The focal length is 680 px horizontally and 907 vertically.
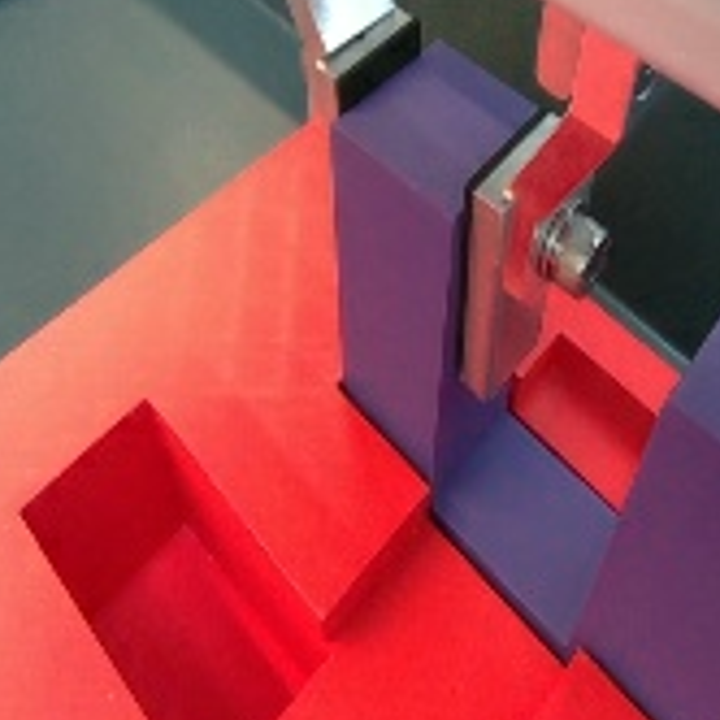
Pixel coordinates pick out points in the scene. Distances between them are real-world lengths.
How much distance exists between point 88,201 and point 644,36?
0.25 m

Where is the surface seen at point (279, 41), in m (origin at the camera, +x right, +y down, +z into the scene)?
(-0.037, -0.112, 0.331)

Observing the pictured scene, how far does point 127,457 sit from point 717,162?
0.630ft

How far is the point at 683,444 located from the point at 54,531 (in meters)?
0.14

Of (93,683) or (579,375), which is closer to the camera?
(93,683)

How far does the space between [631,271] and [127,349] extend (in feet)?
0.57

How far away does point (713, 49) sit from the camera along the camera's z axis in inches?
2.67

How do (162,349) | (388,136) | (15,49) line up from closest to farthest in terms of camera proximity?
1. (388,136)
2. (162,349)
3. (15,49)

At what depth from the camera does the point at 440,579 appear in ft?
0.50

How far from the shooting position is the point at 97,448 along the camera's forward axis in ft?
0.53

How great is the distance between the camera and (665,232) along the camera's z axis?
0.766 ft

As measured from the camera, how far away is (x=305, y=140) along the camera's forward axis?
212 millimetres

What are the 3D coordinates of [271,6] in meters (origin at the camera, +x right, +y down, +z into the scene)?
(-0.043, -0.128, 0.342)

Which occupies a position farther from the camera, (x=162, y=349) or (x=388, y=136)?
(x=162, y=349)

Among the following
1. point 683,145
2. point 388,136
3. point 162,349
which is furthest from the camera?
point 683,145

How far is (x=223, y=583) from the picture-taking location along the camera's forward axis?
0.631 ft

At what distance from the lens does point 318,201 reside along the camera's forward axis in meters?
0.20

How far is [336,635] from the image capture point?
14.5 cm

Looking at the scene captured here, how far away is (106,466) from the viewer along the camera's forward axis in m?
0.17

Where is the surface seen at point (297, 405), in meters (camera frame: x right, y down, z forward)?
(-0.015, 0.008, 0.164)

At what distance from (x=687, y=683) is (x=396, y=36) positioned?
0.11 meters

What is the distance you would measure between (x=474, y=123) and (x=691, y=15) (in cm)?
6.2

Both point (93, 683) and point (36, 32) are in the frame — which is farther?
point (36, 32)
